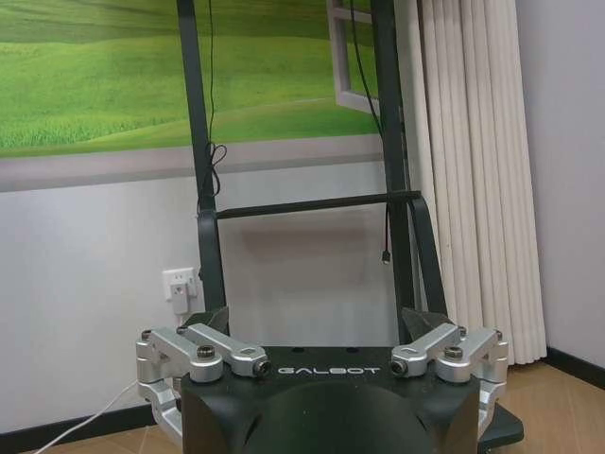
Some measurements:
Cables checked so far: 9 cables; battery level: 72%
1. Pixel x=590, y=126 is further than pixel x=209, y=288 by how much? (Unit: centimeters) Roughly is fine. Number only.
16
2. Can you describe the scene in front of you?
You are facing a dark frame with two tall uprights and a crossbar, standing near a pale wall. Behind it is a picture of green grassy fields, with a cream curtain hanging to the right. Silver and black gripper parts show at the bottom, above a light brown floor.
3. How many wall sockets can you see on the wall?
One wall socket
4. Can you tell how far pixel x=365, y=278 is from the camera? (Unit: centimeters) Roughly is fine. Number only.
116
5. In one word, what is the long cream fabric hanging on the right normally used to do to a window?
Cover
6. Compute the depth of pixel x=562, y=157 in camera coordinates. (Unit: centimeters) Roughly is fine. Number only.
103
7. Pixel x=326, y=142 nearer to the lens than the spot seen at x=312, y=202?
No.
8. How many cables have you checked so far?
9 cables
